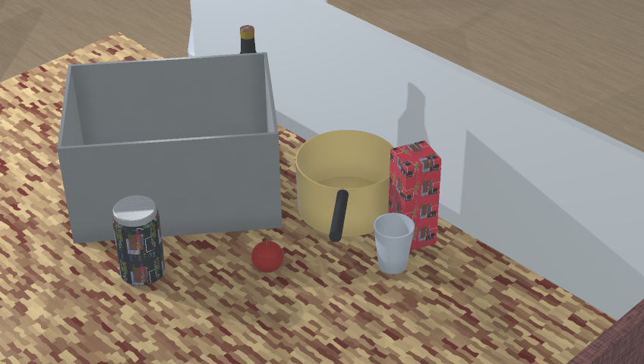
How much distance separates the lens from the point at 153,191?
218.3 centimetres

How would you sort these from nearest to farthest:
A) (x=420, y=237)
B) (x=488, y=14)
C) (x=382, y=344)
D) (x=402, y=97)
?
(x=382, y=344) < (x=420, y=237) < (x=402, y=97) < (x=488, y=14)

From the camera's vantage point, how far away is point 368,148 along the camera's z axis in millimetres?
2342

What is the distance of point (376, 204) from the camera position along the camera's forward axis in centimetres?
221.6

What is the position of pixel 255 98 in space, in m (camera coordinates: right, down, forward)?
(-0.138, -0.175, 2.431)

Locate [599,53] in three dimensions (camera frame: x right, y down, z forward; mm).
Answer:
(1061, -492, 4464)

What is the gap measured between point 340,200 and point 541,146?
46.7 centimetres

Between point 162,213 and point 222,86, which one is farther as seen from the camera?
point 222,86

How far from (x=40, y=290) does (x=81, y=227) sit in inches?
6.04

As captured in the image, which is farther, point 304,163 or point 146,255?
point 304,163

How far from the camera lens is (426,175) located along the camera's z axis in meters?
2.115

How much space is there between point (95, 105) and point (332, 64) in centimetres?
59.7

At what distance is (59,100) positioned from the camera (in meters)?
2.648

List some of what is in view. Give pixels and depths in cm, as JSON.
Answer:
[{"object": "box", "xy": [416, 189], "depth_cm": 212.4}, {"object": "cup", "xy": [393, 241], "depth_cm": 209.4}]

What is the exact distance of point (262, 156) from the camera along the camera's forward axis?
7.096 feet

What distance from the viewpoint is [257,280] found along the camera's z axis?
84.32 inches

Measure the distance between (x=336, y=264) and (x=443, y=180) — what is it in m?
0.516

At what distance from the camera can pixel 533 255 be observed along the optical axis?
2494mm
